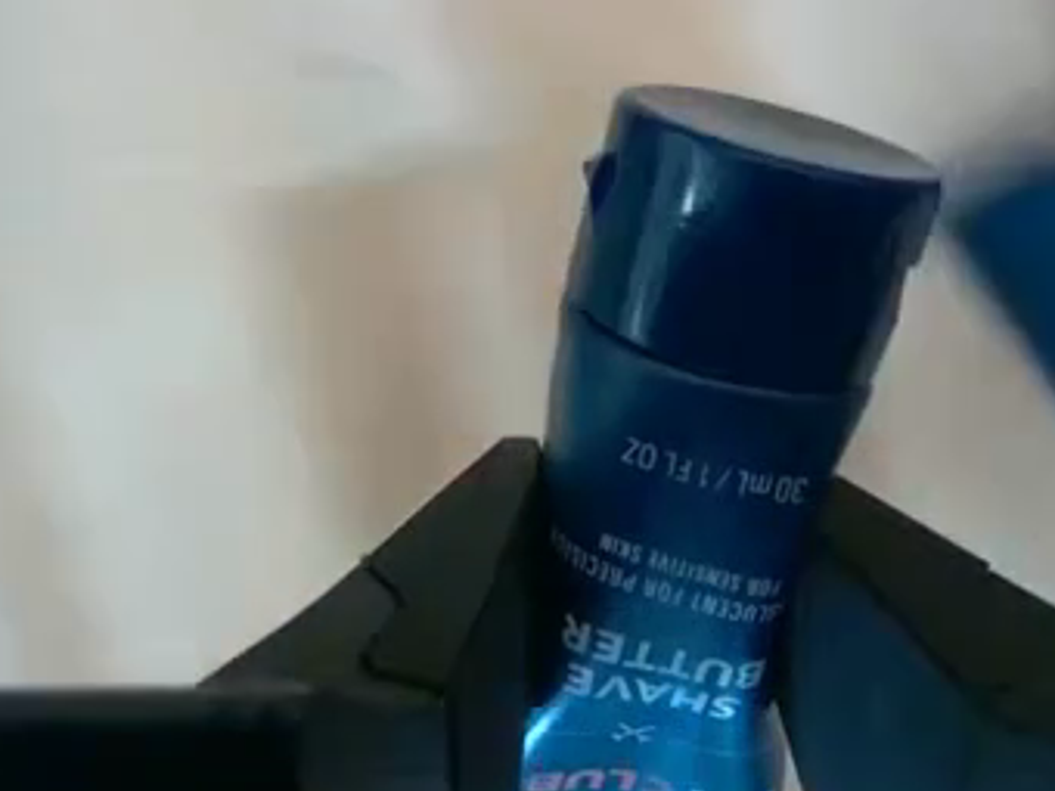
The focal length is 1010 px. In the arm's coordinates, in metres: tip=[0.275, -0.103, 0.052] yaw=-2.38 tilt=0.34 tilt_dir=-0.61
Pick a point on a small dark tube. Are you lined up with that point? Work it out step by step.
Small dark tube: at (746, 330)
Where the gripper would land: (644, 481)
Offset right in the picture ≈ 0.007 m
Offset up in the picture ≈ 0.018 m
Picture right, in the arm's axes = (cos(yaw), sin(yaw)) = (cos(-2.38), sin(-2.38)) = (-0.724, -0.690)
Picture up, in the arm's axes = (-sin(yaw), cos(yaw)) = (0.690, -0.724)
Move = offset right · picture right + offset up · picture up = 0.007 · (-0.724, -0.690) + 0.018 · (0.690, -0.724) = (0.007, -0.018) m
Target = tip + move = (0.275, -0.103) + (0.007, -0.018) = (0.282, -0.121) m
Length of the move = √(0.007² + (-0.018)²) = 0.019 m
Lined up (within 0.02 m)? 0.019 < 0.02, so yes
